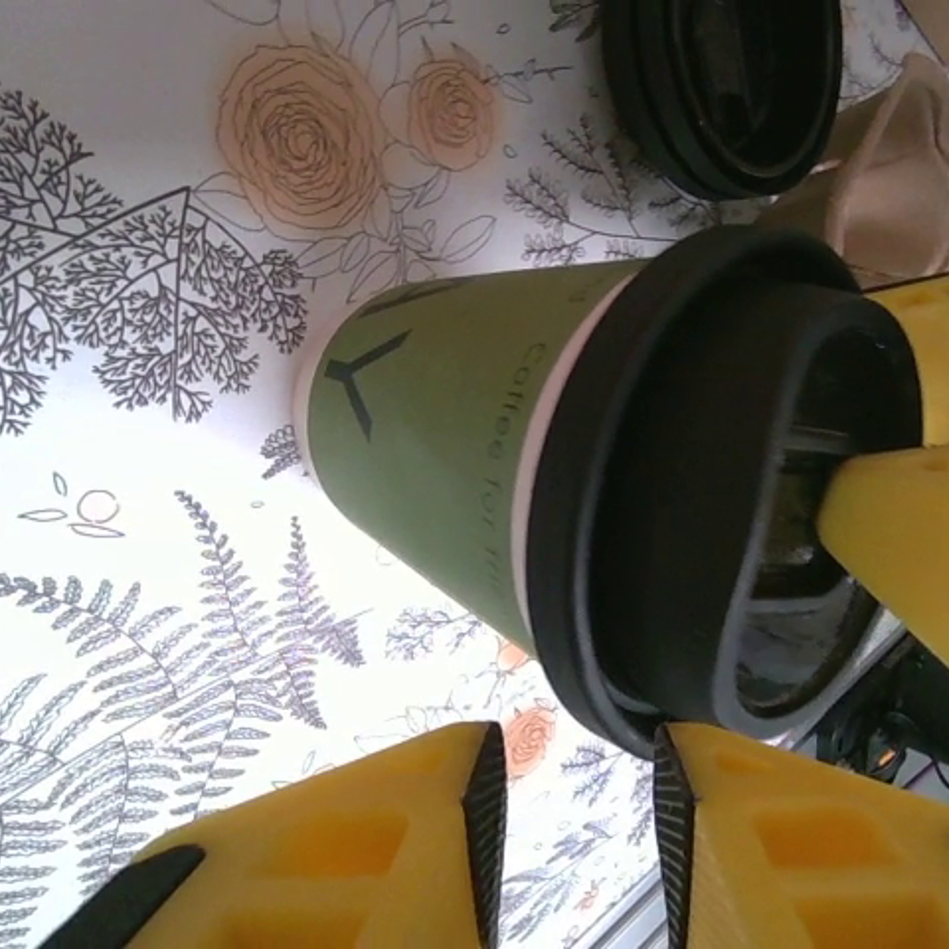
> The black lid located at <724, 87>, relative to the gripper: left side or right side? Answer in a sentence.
Compared with the jaws, the black lid located at <724, 87> is off to the right.
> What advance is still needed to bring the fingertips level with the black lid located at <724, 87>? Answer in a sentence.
The fingertips would draw level with the black lid located at <724, 87> after a forward move of 19.7 cm.
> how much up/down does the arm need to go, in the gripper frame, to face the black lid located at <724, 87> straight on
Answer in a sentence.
To line the gripper up with the black lid located at <724, 87> in its own frame, it must move 7.6 cm up.
